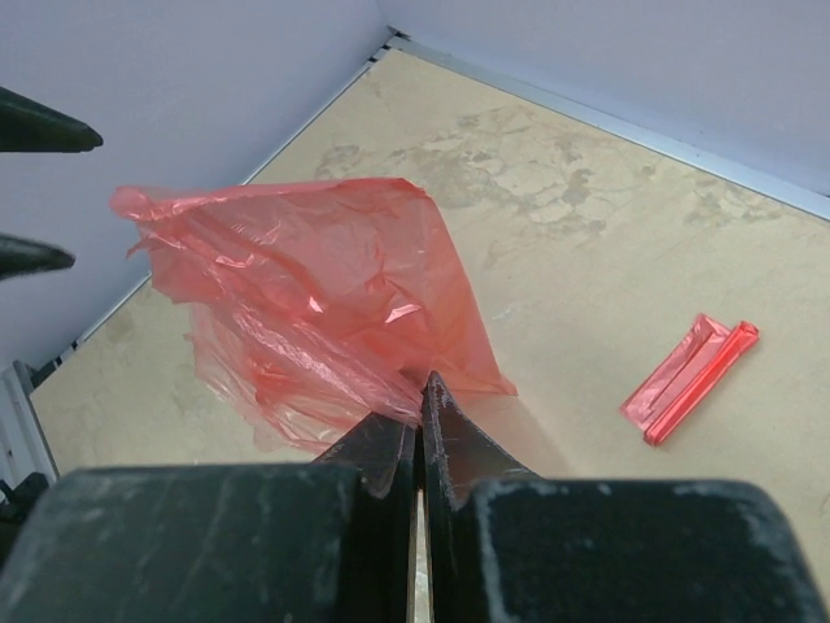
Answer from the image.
Guess how far the small red scrap seen at (710,347) is from the lens. Round it. Use a full sentence. The camera sees the small red scrap seen at (710,347) at a depth of 42 centimetres.
How long do you think the small red scrap seen at (710,347) is? Round it. Use a full sentence. The estimate for the length of the small red scrap seen at (710,347) is 11 centimetres.
Would a 9 centimetres slot accommodate the small red scrap seen at (710,347) widthwise? yes
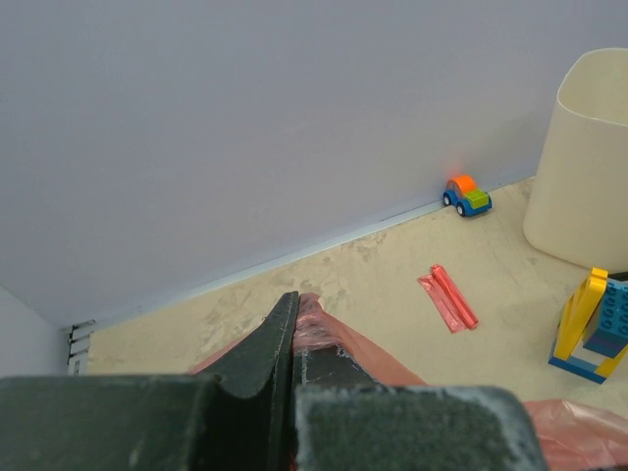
Guess how far the small red scrap seen at (449,303) is from the lens. Round it. Use a full sentence. The camera sees the small red scrap seen at (449,303) at a depth of 61 centimetres.
